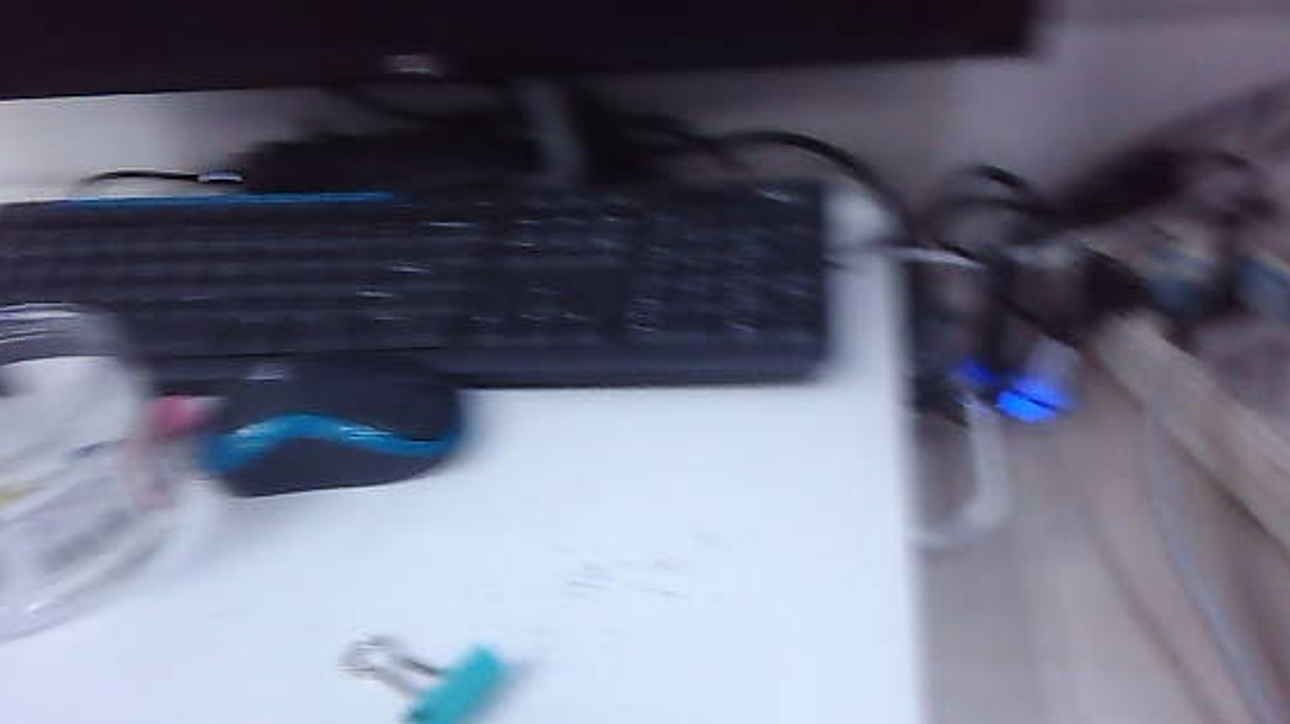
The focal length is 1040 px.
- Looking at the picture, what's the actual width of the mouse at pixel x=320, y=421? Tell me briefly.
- Just about 1.8 inches.
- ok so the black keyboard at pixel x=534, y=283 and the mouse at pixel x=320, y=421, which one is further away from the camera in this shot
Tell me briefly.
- The black keyboard sits farther back.
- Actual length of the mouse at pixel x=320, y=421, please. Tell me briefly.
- Around 3.5 inches, longest side.
